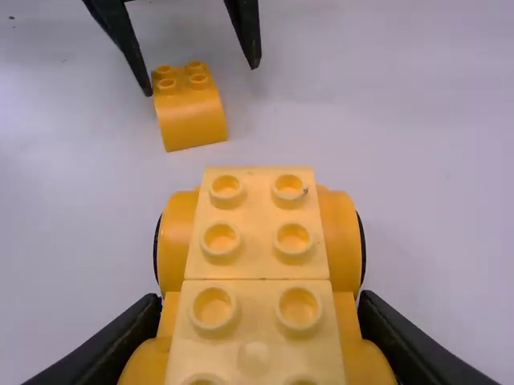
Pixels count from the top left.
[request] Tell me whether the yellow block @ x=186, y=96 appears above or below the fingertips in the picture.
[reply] above
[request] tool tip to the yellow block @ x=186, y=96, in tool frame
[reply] 3.6 centimeters left, 4.9 centimeters up and 9.0 centimeters forward
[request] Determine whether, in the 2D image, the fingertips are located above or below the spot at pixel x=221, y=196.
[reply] below
